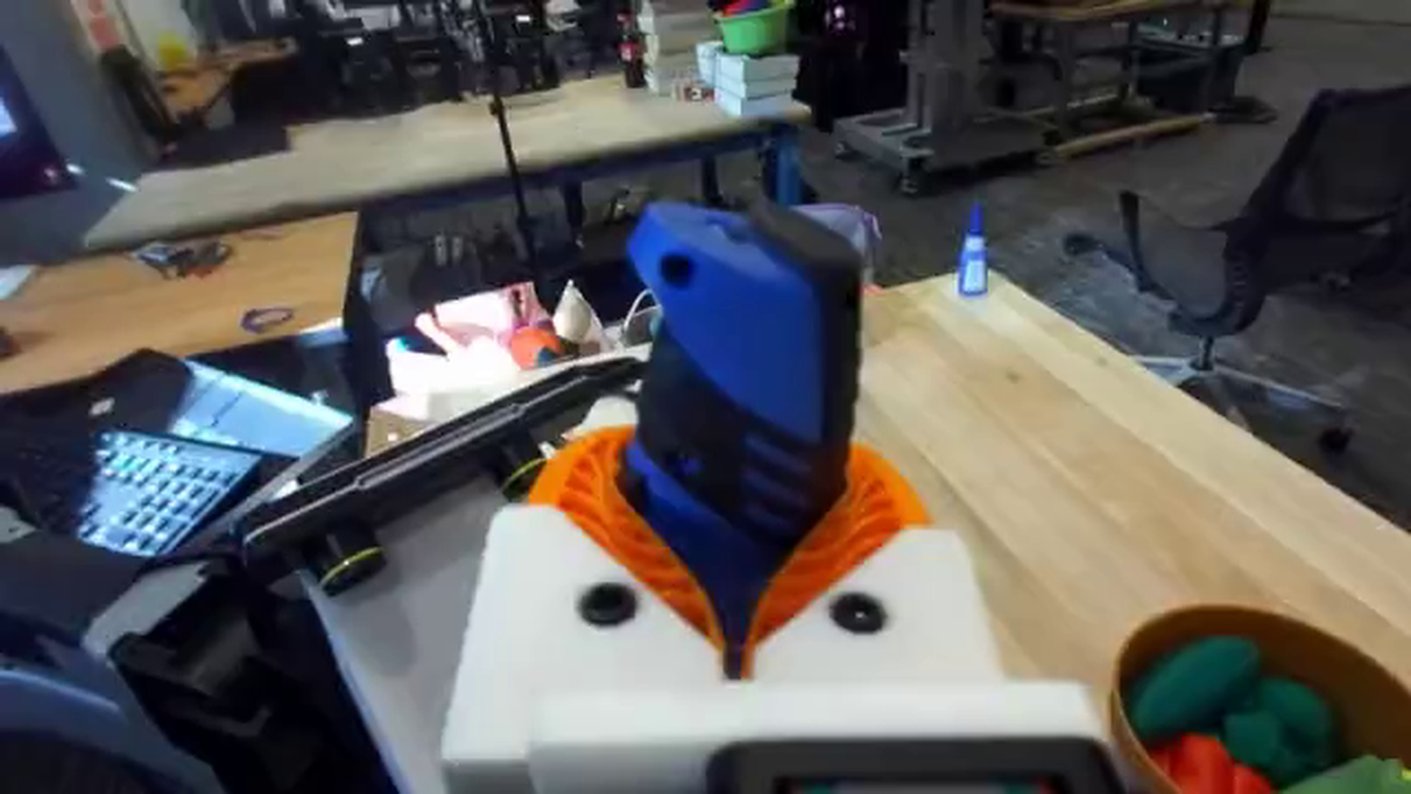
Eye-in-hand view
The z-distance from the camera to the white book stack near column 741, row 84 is 2003mm.
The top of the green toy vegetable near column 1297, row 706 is 74mm above the table.
